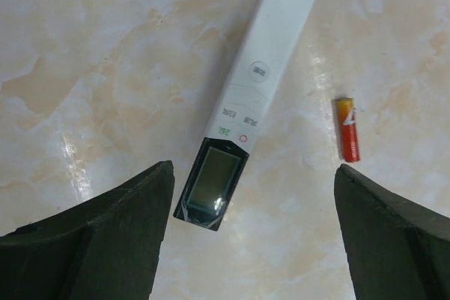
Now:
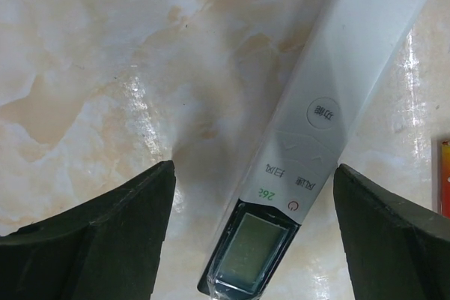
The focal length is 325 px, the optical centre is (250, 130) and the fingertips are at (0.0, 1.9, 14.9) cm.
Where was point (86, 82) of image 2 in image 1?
[81, 62]
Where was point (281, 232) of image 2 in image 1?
[235, 160]
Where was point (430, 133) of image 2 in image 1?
[329, 95]
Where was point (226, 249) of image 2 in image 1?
[196, 178]
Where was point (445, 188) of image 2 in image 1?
[342, 131]
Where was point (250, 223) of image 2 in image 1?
[213, 155]
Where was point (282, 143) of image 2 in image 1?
[234, 92]
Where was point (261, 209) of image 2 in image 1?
[221, 143]
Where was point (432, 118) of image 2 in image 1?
[329, 84]
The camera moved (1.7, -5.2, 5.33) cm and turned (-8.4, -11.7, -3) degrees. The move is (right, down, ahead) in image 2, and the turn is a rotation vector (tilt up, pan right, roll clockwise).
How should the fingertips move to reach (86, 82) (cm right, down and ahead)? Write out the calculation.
Same point in image 1: (81, 62)
Lens distortion: small
With the camera's turn undone = (81, 62) rotated by (8.4, 11.7, 3) degrees = (158, 11)
Shift in x = 158 − 86 = 72 px
Pixels from centre = 158 − 250 = -92 px
Depth = (focal length × move right − pixels from centre × move ahead) / shift = (325 × 1.7 − (-92) × 5.33) / 72 = (552.5 − (-490.36)) / 72 = 1042.86 / 72 = 14.5 cm
Right of the camera = (x − centre x) × depth / focal length = (86 − 250) × 14.5 / 325 = -7.3 cm
Down from the camera = (y − centre y) × depth / focal length = (82 − 130) × 14.5 / 325 = -2.1 cm
Offset = (right, down, depth) − fingertips = (-7.3, -2.1, 14.5) − (0.0, 1.9, 14.9) = (-7.3, -4.0, -0.4) cm
Between the fingers? no
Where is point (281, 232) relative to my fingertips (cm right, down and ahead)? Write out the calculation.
Same point in image 1: (235, 160)
Lens distortion: small
With the camera's turn undone = (235, 160) rotated by (8.4, 11.7, 3) degrees = (302, 113)
Shift in y = 113 − 232 = -119 px
Pixels from centre = 113 − 130 = -17 px
Depth = (focal length × move down − pixels from centre × move ahead) / shift = (325 × (-5.2) − (-17) × 5.33) / (-119) = (-1690 − (-90.61)) / (-119) = -1599.39 / (-119) = 13.4 cm
Right of the camera = (x − centre x) × depth / focal length = (281 − 250) × 13.4 / 325 = 1.3 cm
Down from the camera = (y − centre y) × depth / focal length = (232 − 130) × 13.4 / 325 = 4.2 cm
Offset = (right, down, depth) − fingertips = (1.3, 4.2, 13.4) − (0.0, 1.9, 14.9) = (1.3, 2.3, -1.5) cm
Between the fingers? maybe
